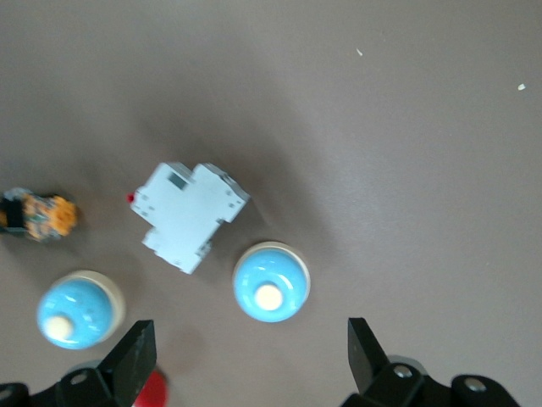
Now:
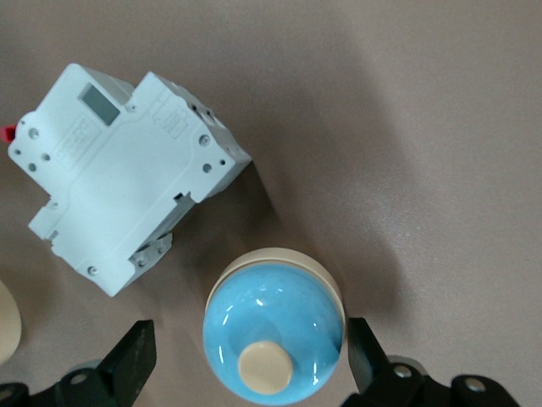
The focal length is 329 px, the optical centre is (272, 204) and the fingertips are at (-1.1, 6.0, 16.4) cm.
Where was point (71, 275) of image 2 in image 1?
[159, 268]
